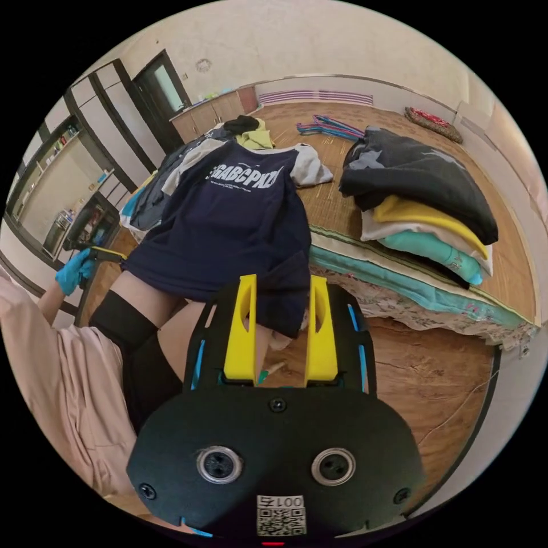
For this image, determine the depth of the spot at pixel (313, 234). (Unit: centimetres)
=> 29.4 cm
What's the z-distance of the dark shirt located at (228, 229) from the camera in centimetres?
=> 31.2 cm
